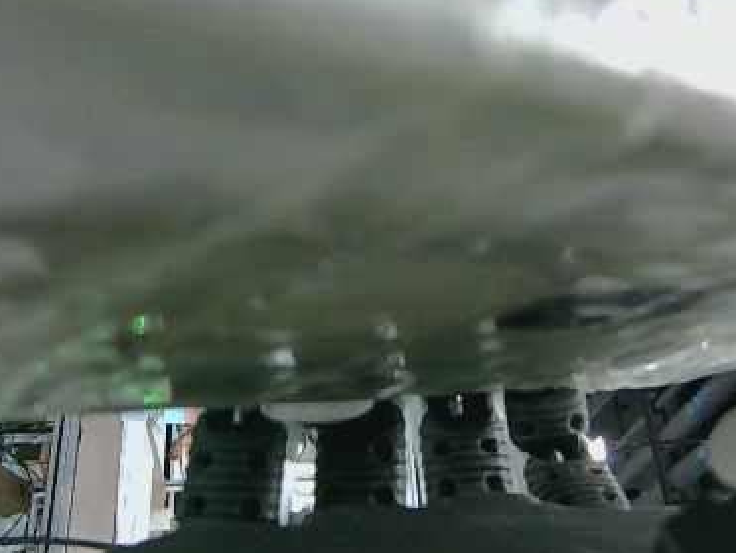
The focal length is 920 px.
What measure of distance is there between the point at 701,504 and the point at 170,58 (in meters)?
0.052

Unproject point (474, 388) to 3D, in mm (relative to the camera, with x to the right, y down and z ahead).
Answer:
(17, 18, 148)

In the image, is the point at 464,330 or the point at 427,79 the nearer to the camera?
the point at 427,79

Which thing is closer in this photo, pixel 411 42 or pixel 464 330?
pixel 411 42

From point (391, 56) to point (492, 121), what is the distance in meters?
0.011

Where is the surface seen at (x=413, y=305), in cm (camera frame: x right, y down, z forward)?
(0.5, 0.3, 9.8)

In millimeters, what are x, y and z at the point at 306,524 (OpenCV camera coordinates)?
(-6, 23, 86)

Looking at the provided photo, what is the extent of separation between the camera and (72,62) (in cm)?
6.4

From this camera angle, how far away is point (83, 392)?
11.0 centimetres

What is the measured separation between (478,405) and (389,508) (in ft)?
0.203

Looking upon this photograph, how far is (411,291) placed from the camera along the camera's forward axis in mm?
95

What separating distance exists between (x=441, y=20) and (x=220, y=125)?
0.018 meters

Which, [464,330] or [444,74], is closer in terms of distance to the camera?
[444,74]

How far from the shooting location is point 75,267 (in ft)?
0.272

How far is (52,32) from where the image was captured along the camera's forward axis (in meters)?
0.062

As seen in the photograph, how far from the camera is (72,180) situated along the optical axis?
72 millimetres

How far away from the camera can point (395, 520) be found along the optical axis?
8.6cm

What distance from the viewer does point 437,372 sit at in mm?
124

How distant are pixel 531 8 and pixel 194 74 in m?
0.027

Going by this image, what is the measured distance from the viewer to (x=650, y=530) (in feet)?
0.282

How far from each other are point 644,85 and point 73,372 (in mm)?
69
